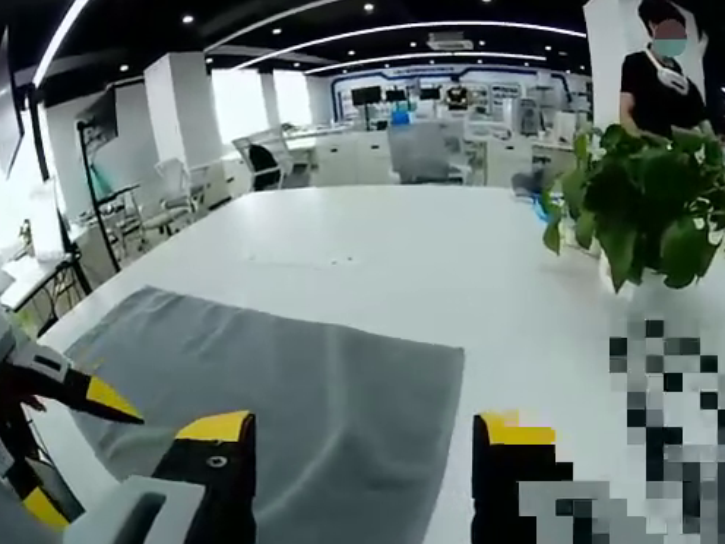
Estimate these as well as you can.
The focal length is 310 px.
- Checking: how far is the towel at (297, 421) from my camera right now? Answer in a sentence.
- The towel at (297, 421) has a depth from the camera of 298mm.
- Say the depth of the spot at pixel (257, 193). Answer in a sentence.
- The spot at pixel (257, 193) lies at roughly 1254mm from the camera.
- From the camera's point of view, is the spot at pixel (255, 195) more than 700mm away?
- yes
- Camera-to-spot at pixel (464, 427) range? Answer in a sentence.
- The camera sees the spot at pixel (464, 427) at a depth of 273mm.
